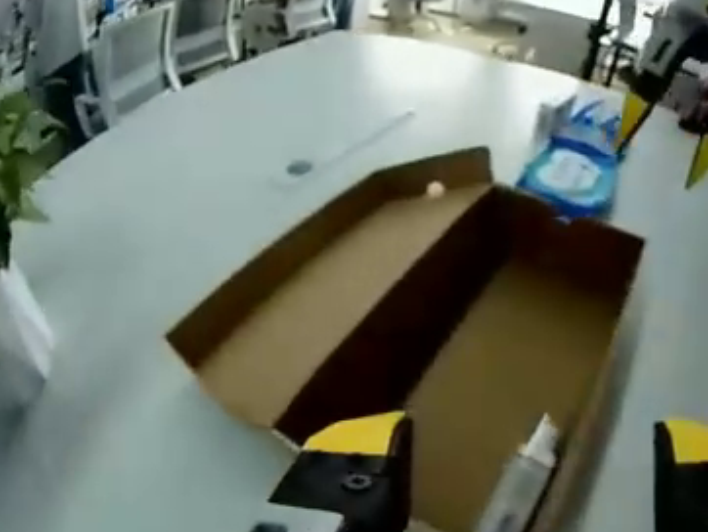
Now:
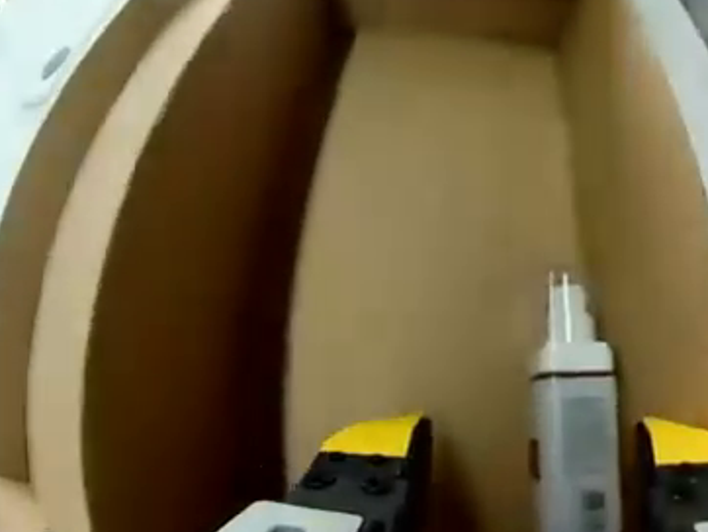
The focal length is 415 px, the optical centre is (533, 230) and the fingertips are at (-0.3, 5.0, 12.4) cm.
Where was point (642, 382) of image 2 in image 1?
[561, 477]
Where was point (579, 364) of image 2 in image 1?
[536, 457]
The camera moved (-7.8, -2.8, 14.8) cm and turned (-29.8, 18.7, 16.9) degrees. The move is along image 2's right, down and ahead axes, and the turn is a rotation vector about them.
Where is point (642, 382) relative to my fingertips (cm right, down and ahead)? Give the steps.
In image 1: (561, 477)
Lens distortion: too large to triangulate
Estimated depth ≈ 13.2 cm
Right of the camera ≈ 3.7 cm
Down from the camera ≈ 5.2 cm
From the fingertips = (right, down, depth) - fingertips = (3.7, 5.2, 13.2) - (-0.3, 5.0, 12.4) = (4.0, 0.2, 0.8) cm
Between the fingers? maybe
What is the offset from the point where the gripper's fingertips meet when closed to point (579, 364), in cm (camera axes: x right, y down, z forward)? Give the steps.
In image 1: (536, 457)
Lens distortion: too large to triangulate
Estimated depth ≈ 13.7 cm
Right of the camera ≈ 1.6 cm
Down from the camera ≈ 4.6 cm
From the fingertips = (right, down, depth) - fingertips = (1.6, 4.6, 13.7) - (-0.3, 5.0, 12.4) = (1.9, -0.4, 1.3) cm
Between the fingers? maybe
